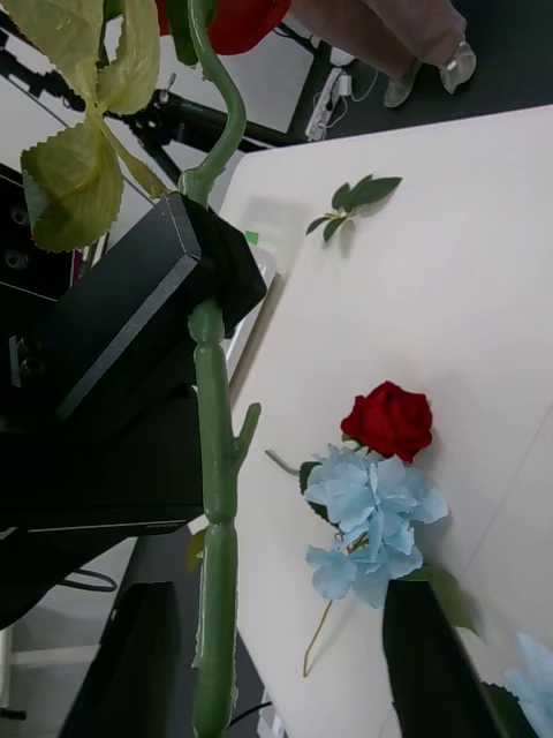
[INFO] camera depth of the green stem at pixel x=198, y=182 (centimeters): 10
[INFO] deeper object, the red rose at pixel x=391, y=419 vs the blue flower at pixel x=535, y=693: red rose
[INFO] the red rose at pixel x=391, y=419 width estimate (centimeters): 8
